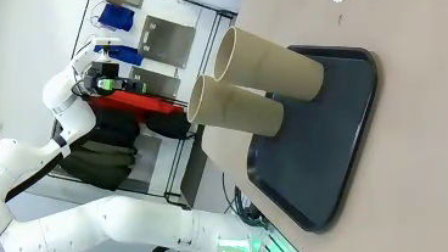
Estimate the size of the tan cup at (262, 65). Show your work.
Physical span ≈ 17.0 cm
Edges: (218, 51), (320, 85)
Span in the image = √((320 − 218)² + (85 − 51)²) = 108 px
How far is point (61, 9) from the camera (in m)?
3.830
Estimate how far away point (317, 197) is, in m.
0.627
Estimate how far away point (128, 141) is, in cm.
409.3
